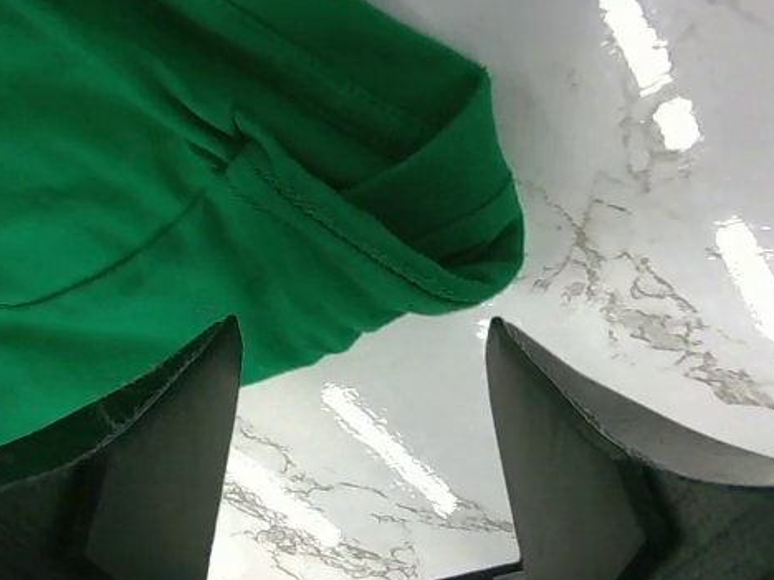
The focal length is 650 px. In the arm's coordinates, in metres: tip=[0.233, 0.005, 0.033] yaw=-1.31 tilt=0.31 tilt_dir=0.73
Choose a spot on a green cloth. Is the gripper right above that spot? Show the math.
Green cloth: at (114, 151)
Spot straight below the gripper: (367, 312)
Error right in the picture: about -0.060 m
Error up in the picture: about 0.037 m
Picture right, in the arm's axes = (cos(yaw), sin(yaw)) = (cos(-1.31), sin(-1.31)) = (0.258, -0.966)
Picture up, in the arm's axes = (-sin(yaw), cos(yaw)) = (0.966, 0.258)
Move = error right * picture right + error up * picture up = -0.060 * (0.258, -0.966) + 0.037 * (0.966, 0.258) = (0.020, 0.068) m
Target = tip + move = (0.233, 0.005) + (0.020, 0.068) = (0.253, 0.073) m
Distance to move = sqrt(0.020^2 + 0.068^2) = 0.071 m
Lined up (within 0.02 m)? 0.071 >= 0.02, so no
